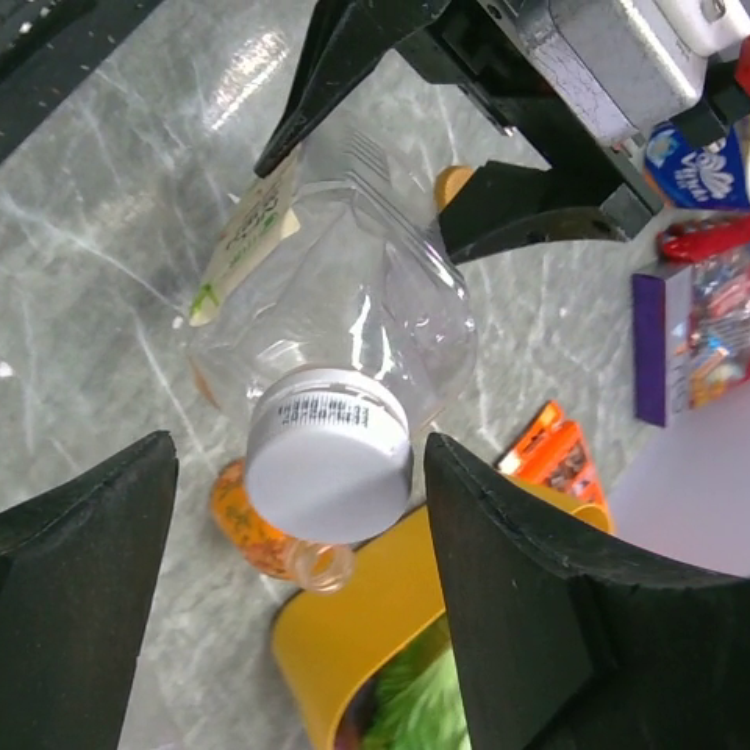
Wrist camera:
The width across the white cap at x=330, y=449 works out to 3.8 centimetres.
Comparing the orange bottle at x=316, y=566 and the white cap at x=330, y=449, the more distant object is the orange bottle.
